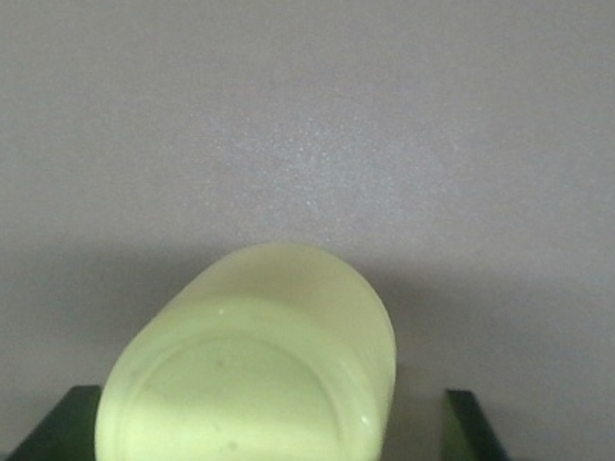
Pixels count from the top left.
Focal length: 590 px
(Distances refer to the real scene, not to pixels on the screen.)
The point at column 403, row 17 lies at a distance from the point at column 342, row 48 of about 1 in.
Seen from the camera, the point at column 295, row 139 lies at a depth of 8 in.
The estimated distance from the point at column 295, row 139 to the point at column 6, row 107 is 4 in.
The distance between the lens and the point at column 342, row 48 is 8 in.
Measured from the camera, the point at column 6, row 107 is 8 in away.
